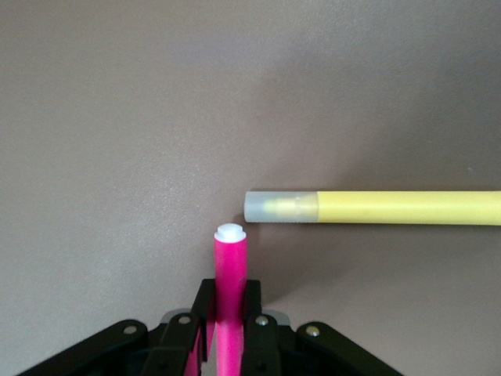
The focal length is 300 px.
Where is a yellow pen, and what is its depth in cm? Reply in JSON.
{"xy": [411, 207], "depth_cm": 14.6}
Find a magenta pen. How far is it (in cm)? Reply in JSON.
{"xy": [230, 242], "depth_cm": 14.0}
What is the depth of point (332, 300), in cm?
16.4
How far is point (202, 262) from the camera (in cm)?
16.8
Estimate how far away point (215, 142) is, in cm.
15.7
